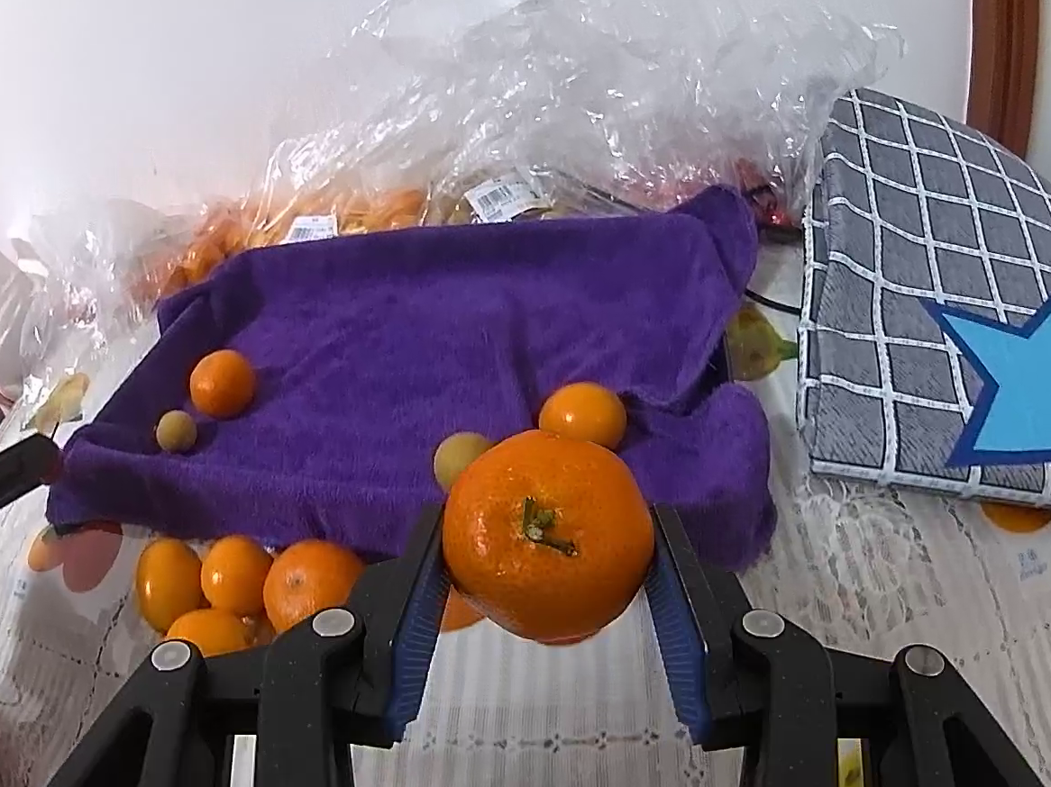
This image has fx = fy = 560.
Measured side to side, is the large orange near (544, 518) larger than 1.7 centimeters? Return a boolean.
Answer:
true
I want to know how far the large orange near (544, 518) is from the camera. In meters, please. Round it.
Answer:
0.10 meters
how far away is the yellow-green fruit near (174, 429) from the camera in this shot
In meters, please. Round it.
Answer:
0.25 meters
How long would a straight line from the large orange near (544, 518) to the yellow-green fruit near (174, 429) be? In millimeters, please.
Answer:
251 millimeters
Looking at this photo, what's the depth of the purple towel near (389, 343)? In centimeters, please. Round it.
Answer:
31 centimeters
